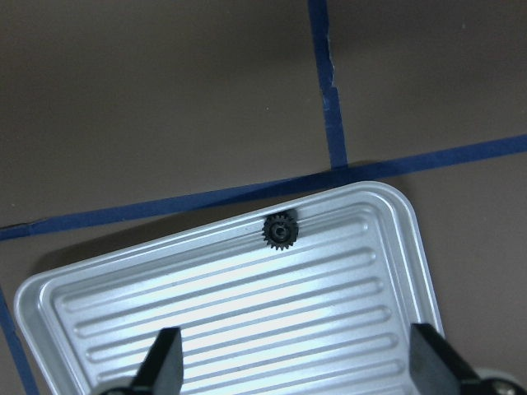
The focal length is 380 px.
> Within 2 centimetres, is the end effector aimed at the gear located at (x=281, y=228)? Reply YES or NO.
NO
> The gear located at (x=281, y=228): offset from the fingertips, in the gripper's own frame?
left by 0.3 centimetres; up by 3.4 centimetres; forward by 6.0 centimetres
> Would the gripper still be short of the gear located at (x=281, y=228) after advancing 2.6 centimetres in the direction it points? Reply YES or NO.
YES
